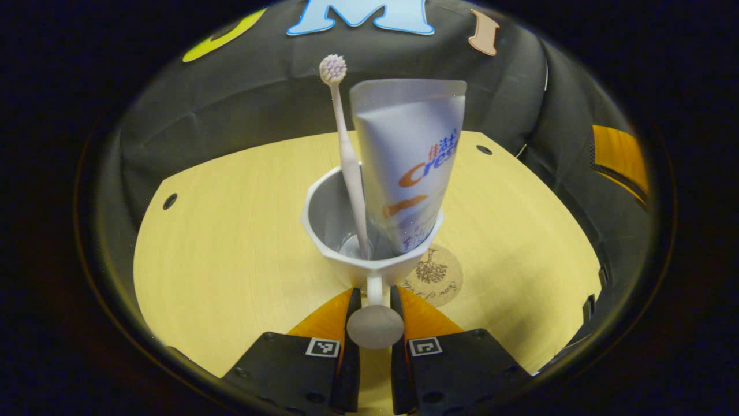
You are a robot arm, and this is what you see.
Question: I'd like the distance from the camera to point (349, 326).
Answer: ~0.075m.

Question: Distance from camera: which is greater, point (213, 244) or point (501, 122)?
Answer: Point (501, 122).

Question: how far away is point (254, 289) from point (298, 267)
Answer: ~0.065m.

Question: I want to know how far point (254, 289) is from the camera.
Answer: ~0.166m.

